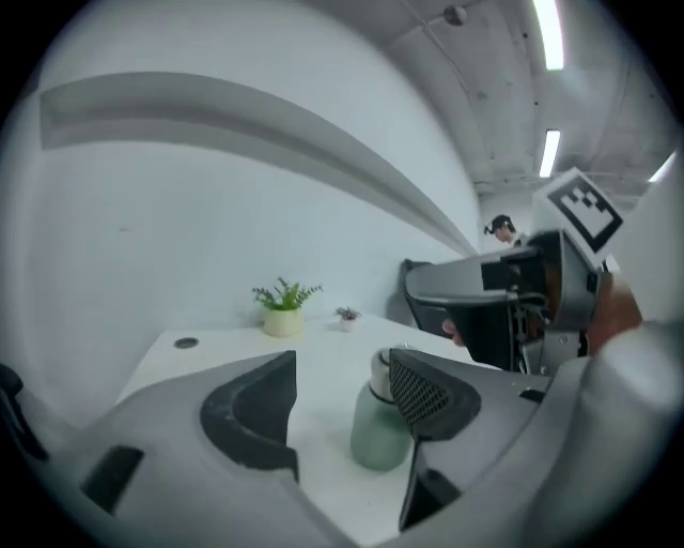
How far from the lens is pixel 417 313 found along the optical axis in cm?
83.1

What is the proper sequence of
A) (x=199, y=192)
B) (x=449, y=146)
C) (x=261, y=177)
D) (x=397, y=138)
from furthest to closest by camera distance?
(x=449, y=146)
(x=397, y=138)
(x=261, y=177)
(x=199, y=192)

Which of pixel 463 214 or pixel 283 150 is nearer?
pixel 283 150

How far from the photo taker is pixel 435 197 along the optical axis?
1.030m

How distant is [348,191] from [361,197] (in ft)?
0.289

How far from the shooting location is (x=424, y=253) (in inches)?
50.19

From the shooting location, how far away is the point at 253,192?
1.538 feet

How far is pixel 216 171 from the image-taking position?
0.383 meters

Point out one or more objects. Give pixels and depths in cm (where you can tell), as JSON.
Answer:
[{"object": "small flower pot", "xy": [346, 317], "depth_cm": 52.6}, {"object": "cup", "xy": [374, 432]}, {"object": "potted plant", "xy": [281, 310], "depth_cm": 45.0}]

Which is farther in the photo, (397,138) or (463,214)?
(463,214)

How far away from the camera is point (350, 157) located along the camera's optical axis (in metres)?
0.653

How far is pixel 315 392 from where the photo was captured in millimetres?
239

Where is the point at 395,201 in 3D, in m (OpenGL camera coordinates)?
(0.355, 0.463, -0.970)

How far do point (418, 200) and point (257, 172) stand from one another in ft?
3.306

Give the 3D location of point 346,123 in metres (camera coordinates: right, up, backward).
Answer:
(0.021, 0.579, -0.493)

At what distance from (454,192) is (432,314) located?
1.410m

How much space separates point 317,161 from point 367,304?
73.2cm

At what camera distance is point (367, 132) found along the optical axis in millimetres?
563
